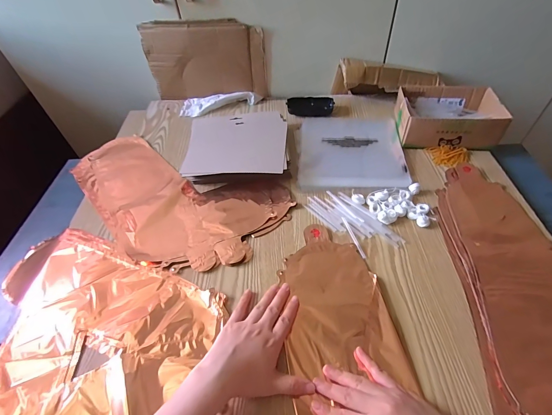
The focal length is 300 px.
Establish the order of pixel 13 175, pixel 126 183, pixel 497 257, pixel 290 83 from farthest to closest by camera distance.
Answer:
pixel 13 175
pixel 290 83
pixel 126 183
pixel 497 257

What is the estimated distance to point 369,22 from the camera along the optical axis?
26.18 inches

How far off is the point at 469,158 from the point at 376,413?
503 millimetres

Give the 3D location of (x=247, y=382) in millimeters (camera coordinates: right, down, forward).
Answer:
(-30, 189, 322)

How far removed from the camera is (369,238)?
1.581ft

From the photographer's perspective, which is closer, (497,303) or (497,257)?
(497,303)

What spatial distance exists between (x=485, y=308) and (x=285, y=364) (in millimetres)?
275

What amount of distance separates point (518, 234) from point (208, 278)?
0.480 m

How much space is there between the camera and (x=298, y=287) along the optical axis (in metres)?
0.432

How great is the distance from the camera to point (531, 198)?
536 millimetres

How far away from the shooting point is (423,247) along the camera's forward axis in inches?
18.30

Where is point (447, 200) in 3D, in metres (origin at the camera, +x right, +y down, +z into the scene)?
(0.296, -0.012, 0.513)

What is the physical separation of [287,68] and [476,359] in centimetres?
67.9

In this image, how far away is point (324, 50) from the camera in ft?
2.312

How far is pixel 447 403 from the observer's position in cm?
33.4

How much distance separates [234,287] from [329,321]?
143mm

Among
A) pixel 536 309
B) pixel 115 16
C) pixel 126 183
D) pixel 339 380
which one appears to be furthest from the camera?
pixel 115 16

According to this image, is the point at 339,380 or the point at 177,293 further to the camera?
the point at 177,293

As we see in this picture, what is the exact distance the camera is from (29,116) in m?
0.992

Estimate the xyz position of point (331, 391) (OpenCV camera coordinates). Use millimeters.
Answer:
(63, 206, 335)

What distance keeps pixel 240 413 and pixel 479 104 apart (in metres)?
0.724

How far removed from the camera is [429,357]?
36.6 cm

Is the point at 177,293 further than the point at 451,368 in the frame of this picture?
Yes
